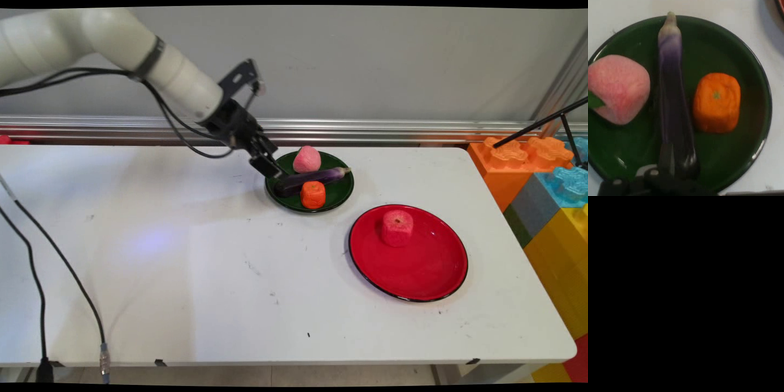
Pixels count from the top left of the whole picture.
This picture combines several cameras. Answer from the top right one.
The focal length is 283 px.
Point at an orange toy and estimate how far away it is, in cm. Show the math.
Position in the image: (717, 102)
Endpoints: (714, 133), (719, 72)
Apparent size = √((719 - 714)² + (133 - 72)²) = 61 px
Actual size ≈ 7.0 cm
Distance = focal length × actual size / apparent size = 283 × 7.0 / 61 = 32.5 cm
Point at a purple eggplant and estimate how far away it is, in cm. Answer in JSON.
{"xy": [673, 103], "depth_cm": 32.0}
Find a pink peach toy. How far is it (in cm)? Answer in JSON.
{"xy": [616, 88], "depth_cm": 29.3}
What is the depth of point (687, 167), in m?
0.296
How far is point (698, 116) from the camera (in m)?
0.310
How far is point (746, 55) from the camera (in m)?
0.353
